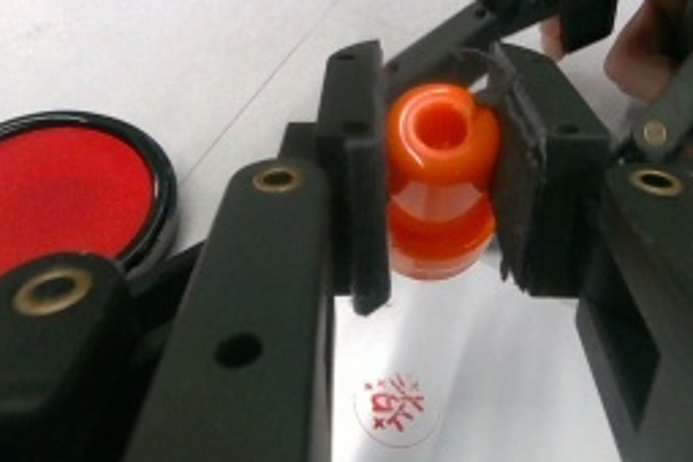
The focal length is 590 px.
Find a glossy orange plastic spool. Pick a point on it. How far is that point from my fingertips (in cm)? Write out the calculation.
Where the fingertips would meet: at (420, 124), depth ~ 10.8 cm
Glossy orange plastic spool: at (438, 129), depth ~ 10.4 cm
Forward = object depth - fingertip depth = 10.4 - 10.8 = -0.4 cm
Right of the fingertips ~ 0.3 cm
Down from the fingertips ~ 0.1 cm
Straight-line distance = sqrt(forward**2 + right**2 + down**2) = sqrt((-0.4)**2 + 0.3**2 + 0.1**2) = 0.5 cm
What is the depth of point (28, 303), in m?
0.06
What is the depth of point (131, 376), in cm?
6.2
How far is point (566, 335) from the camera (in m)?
0.18
